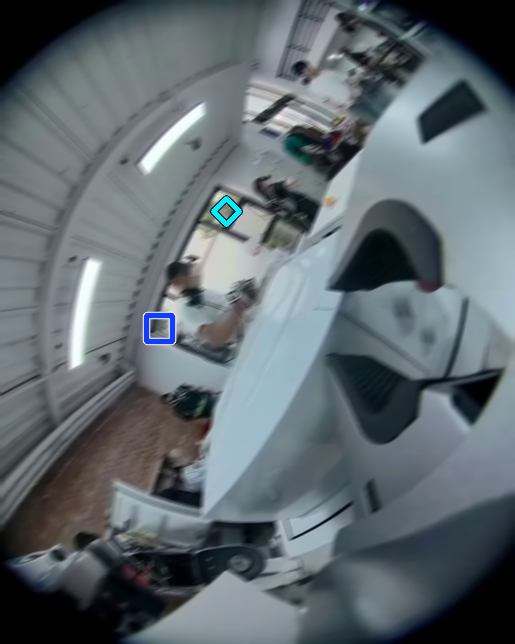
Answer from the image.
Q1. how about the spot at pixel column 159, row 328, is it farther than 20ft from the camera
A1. No.

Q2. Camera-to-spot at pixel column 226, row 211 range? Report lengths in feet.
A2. 9.6

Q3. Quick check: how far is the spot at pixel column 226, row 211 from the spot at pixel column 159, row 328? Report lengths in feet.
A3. 9.7

